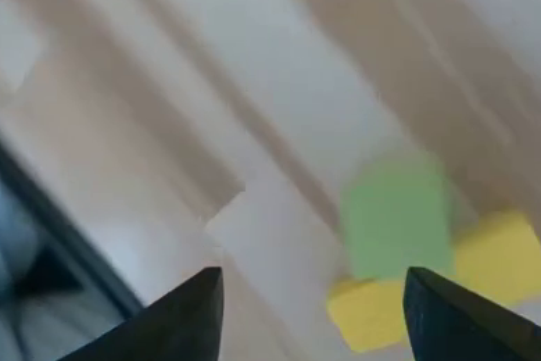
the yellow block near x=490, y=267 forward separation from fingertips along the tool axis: 28 mm
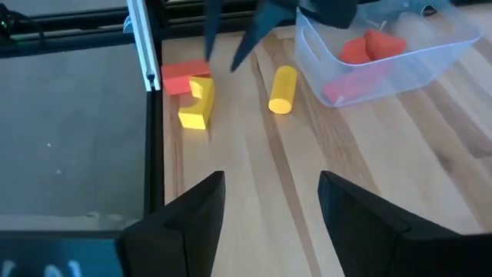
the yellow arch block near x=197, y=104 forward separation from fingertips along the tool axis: 202 mm
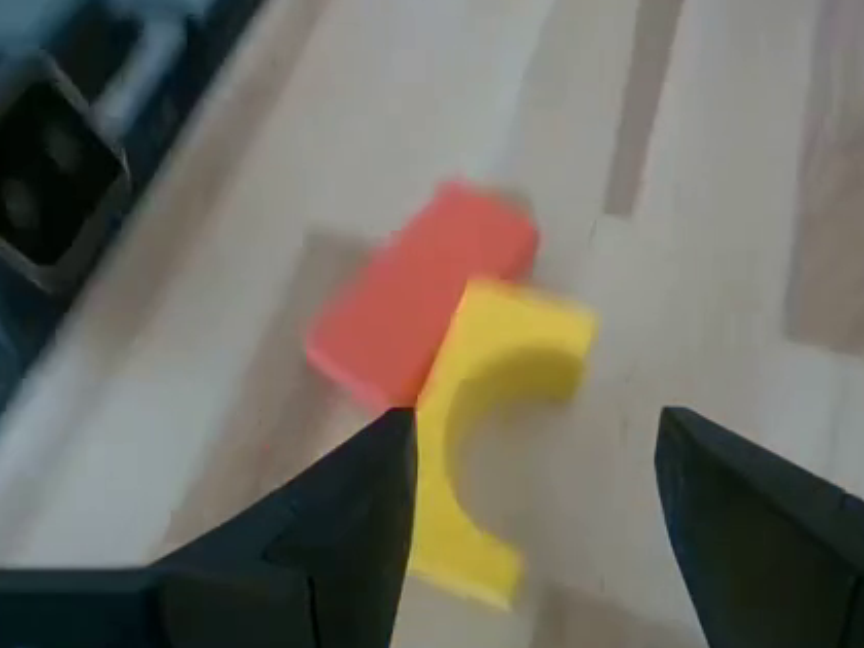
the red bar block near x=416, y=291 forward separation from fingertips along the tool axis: 58 mm
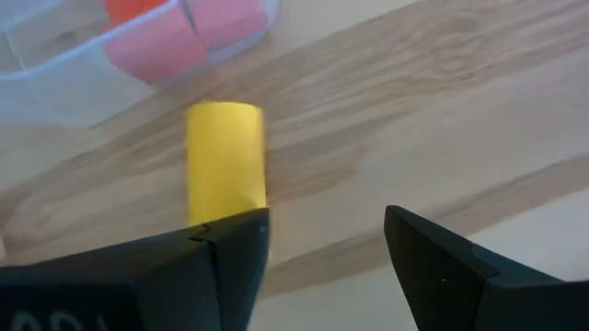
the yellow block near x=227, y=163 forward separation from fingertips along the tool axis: 8 mm
